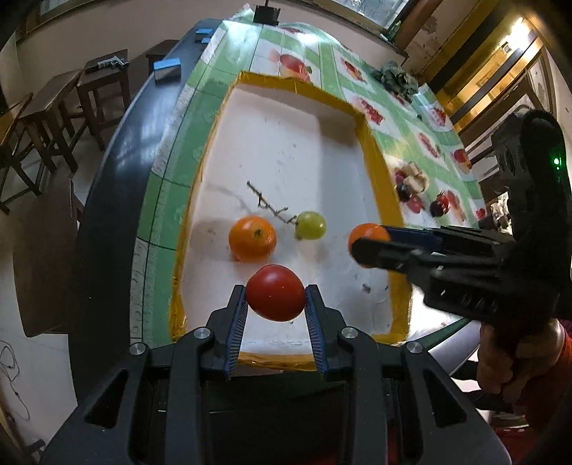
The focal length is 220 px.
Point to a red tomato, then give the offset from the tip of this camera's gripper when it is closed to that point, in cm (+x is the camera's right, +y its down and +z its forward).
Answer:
(276, 293), offset (0.1, -0.6, -2.5)

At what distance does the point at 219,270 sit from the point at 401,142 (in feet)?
1.40

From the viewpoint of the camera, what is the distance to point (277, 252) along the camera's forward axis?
18.7 cm

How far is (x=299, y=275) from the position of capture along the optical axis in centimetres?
18.7

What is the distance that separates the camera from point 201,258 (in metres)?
0.16

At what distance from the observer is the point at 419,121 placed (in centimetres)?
50.7

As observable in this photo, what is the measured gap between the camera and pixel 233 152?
20.7 centimetres

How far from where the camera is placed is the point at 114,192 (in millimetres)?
159

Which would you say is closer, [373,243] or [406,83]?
[373,243]

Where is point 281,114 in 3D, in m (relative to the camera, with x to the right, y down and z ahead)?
(0.008, -0.154, 0.254)

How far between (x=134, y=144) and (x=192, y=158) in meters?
0.07

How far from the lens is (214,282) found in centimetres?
15.9

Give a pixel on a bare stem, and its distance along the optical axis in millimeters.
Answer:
(266,204), 199 millimeters

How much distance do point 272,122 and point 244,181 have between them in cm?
10.0

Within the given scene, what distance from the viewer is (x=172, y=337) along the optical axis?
0.11 m

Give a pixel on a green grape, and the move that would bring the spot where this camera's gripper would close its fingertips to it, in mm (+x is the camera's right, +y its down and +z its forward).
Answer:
(310, 225), offset (30, -43, 55)

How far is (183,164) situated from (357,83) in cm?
50.0

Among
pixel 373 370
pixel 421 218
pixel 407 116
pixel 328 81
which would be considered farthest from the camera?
pixel 407 116

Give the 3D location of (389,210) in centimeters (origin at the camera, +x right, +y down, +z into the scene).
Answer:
(12.2, -2.5, 21.3)

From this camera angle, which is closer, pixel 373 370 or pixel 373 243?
pixel 373 370
